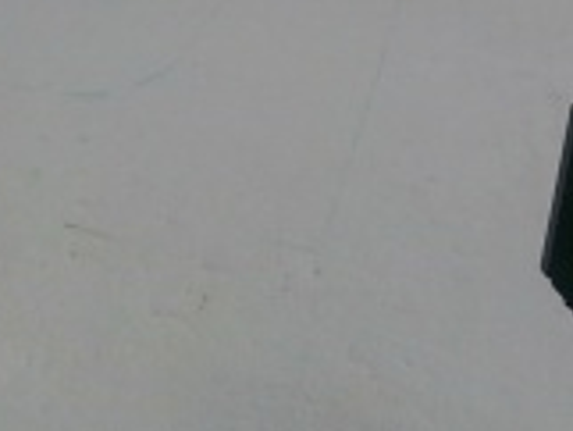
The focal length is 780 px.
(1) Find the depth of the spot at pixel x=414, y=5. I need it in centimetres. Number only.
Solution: 34.5
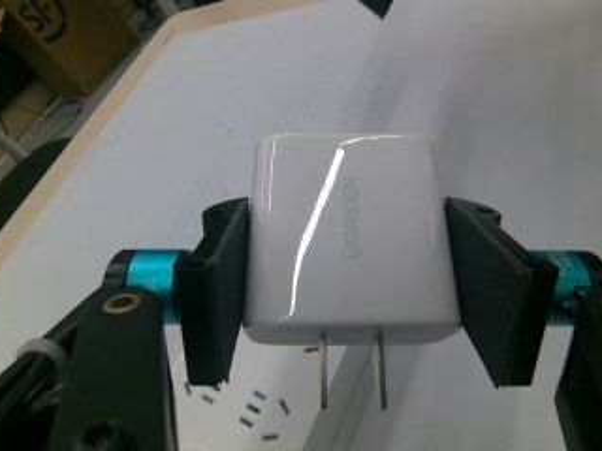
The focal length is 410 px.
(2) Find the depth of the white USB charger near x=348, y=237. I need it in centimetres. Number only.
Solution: 8.2
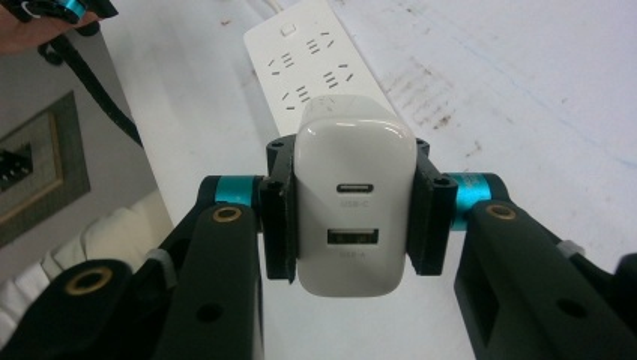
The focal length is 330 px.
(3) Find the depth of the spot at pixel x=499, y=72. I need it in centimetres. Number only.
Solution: 25.9
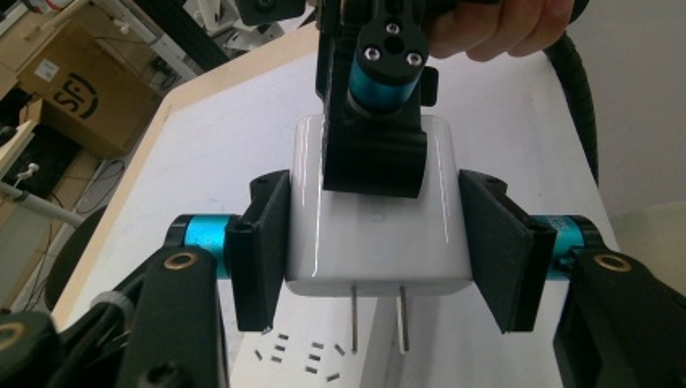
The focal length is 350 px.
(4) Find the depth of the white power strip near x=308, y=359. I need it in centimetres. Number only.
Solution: 19.5
